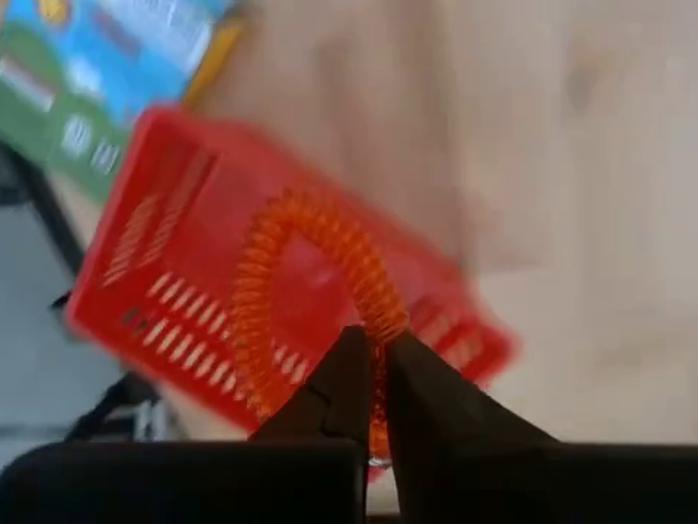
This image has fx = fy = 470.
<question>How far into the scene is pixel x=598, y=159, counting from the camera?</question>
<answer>The camera is 7.4 inches from pixel x=598, y=159.</answer>
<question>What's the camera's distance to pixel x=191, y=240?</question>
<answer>Roughly 9.2 inches.</answer>
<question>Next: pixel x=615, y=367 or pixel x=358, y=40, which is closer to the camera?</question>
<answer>Going with pixel x=358, y=40.</answer>
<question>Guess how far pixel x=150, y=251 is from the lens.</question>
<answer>Looks like 8.5 inches.</answer>
